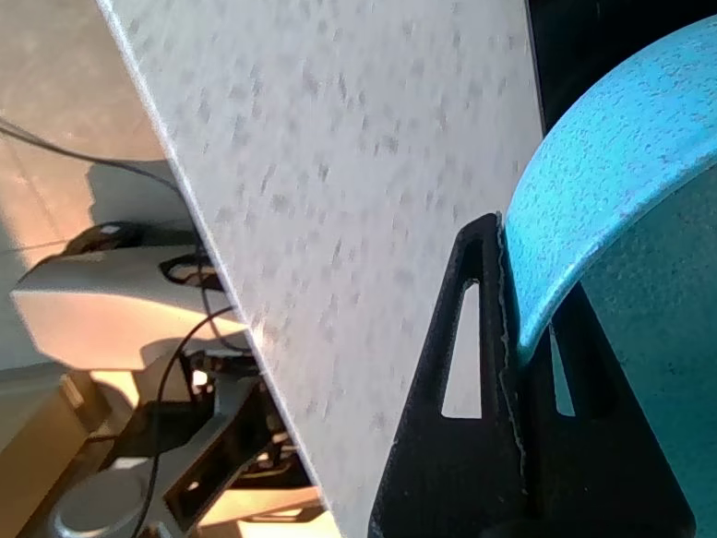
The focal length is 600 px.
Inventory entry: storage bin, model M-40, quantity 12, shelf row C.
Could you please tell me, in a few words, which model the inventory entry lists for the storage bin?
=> Model M-40
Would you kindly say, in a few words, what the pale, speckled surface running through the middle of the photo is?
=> A tabletop
Based on this photo, what's the distance between point (521, 62) and point (337, 125) in metres? Use a full sentence.
=> The actual distance between point (521, 62) and point (337, 125) is close to 0.055 meters.
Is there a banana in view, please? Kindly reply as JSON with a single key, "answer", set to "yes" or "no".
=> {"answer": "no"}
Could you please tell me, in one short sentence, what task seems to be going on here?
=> A gripper seems to be holding or handling a blue, curved object over a table.
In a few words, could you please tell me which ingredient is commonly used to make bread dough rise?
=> Yeast
